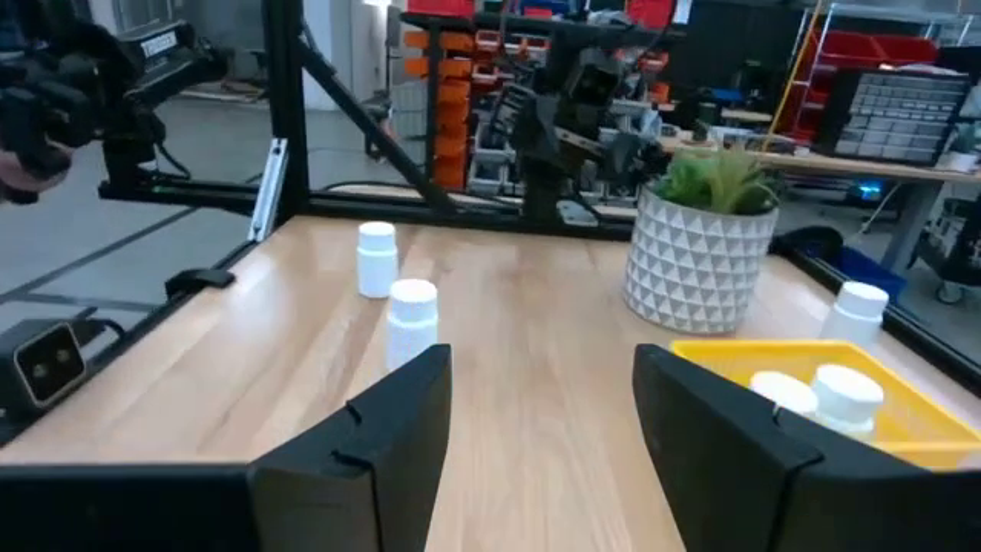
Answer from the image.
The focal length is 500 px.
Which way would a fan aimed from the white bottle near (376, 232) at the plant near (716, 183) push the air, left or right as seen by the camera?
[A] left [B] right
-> [B] right
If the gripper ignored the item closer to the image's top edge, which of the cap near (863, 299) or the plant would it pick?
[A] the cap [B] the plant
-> [A] the cap
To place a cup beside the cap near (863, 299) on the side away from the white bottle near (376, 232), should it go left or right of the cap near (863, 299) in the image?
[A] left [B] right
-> [B] right
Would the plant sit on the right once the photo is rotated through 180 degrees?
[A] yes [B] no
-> [B] no
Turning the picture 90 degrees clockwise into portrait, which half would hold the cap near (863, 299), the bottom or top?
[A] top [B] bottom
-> [B] bottom
